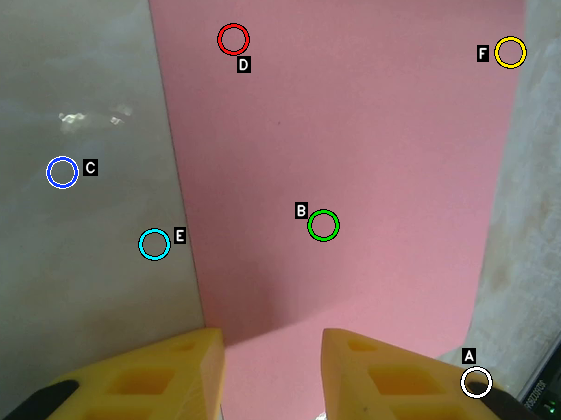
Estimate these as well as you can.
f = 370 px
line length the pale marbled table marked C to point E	2.3 centimeters
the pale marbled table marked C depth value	6.3 centimeters
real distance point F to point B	13.4 centimeters
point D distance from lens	7.8 centimeters
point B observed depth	10.9 centimeters
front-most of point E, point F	point E
